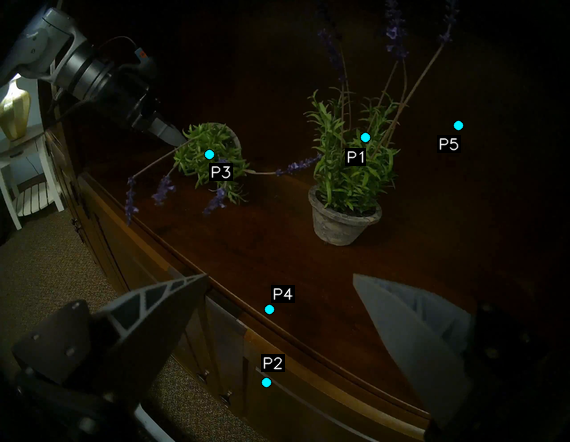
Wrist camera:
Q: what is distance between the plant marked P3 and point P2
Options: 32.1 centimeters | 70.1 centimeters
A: 32.1 centimeters
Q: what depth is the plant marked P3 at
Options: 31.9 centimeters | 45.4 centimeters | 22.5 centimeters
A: 31.9 centimeters
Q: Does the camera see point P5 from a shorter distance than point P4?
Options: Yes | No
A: No
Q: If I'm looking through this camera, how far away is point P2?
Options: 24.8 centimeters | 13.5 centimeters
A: 24.8 centimeters
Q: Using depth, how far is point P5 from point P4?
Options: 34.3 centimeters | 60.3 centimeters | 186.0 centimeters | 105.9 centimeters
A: 34.3 centimeters
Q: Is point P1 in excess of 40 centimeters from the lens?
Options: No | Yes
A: No
